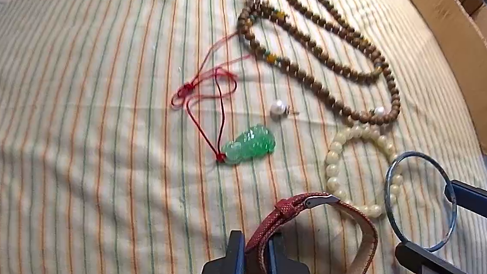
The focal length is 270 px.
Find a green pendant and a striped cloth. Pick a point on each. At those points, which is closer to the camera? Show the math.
Green pendant: pixel (256, 142), depth ≈ 14.6 cm
Striped cloth: pixel (65, 195), depth ≈ 11.8 cm
Depths: 11.8 < 14.6
Answer: striped cloth
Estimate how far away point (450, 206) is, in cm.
16.8
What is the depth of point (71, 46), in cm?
14.1
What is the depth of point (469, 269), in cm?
15.6
